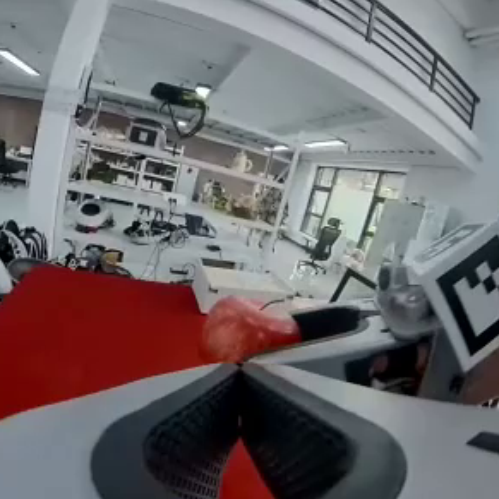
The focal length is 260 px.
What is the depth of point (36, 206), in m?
1.815
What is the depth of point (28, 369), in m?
0.294
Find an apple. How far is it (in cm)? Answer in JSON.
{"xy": [240, 328], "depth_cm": 17.8}
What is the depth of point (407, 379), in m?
0.135
